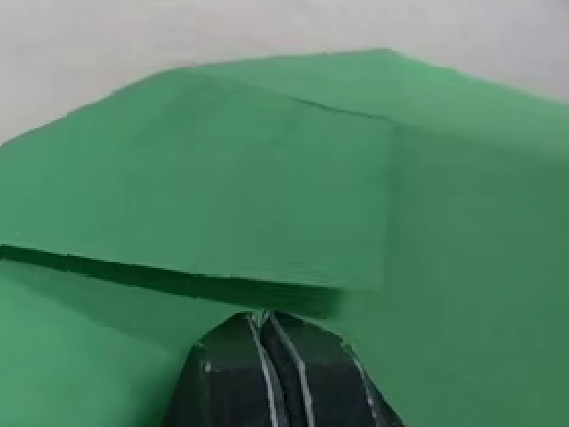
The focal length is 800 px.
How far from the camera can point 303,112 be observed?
13.0 centimetres

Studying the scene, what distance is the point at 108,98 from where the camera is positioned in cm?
12.6

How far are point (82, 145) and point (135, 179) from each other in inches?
0.41

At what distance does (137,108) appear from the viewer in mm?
124

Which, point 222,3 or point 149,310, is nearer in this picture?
point 149,310

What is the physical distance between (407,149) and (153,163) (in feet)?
0.132

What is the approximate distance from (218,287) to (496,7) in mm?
100

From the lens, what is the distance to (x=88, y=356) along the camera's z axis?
92mm

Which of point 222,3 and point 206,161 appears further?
point 222,3

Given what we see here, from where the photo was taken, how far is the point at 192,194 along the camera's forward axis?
0.111m

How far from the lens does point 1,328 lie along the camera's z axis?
0.092 meters

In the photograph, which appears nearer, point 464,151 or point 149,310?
point 149,310

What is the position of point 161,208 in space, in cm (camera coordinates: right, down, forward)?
(-1.7, -0.1, 10.8)

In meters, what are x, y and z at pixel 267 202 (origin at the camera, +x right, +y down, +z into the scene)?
(-0.003, -0.001, 0.113)

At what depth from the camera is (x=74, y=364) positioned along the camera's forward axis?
0.091 meters

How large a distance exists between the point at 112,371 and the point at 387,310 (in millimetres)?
37

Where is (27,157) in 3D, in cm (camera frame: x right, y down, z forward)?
(-3.6, -0.8, 11.1)

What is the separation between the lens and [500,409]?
0.332ft

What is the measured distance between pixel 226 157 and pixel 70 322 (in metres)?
0.036

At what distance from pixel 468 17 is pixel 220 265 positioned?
8.8 centimetres

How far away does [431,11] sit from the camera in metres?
0.165
